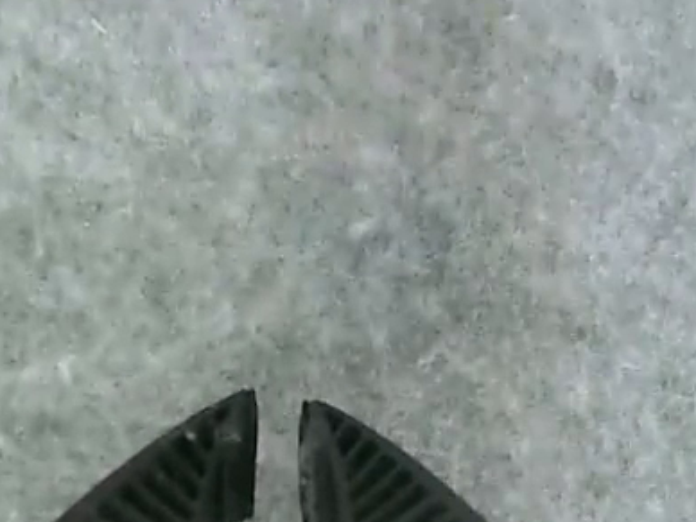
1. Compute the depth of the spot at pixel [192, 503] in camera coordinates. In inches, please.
4.1 inches
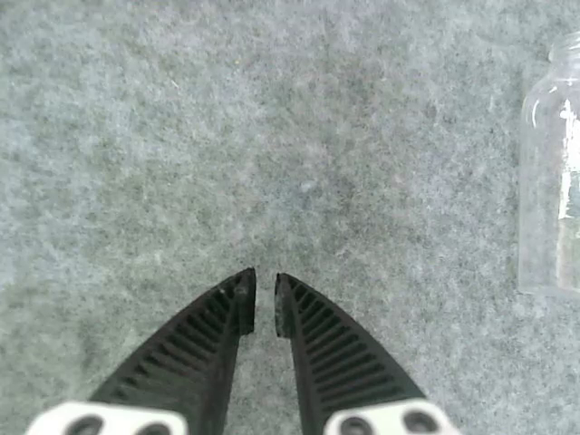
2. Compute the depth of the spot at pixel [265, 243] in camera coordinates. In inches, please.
5.7 inches
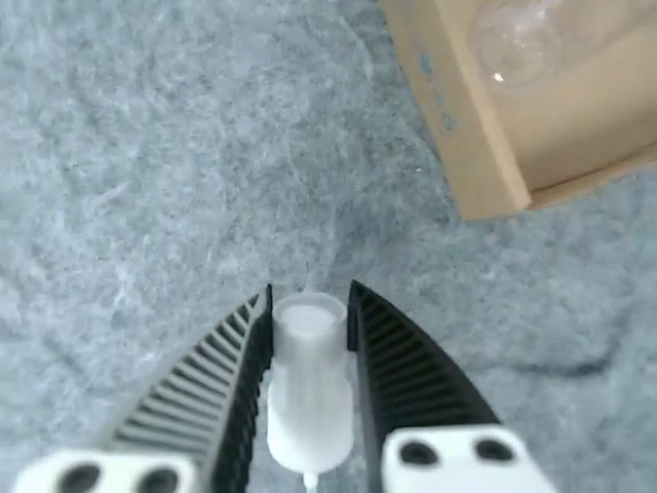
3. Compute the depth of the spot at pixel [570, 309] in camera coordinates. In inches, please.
7.8 inches
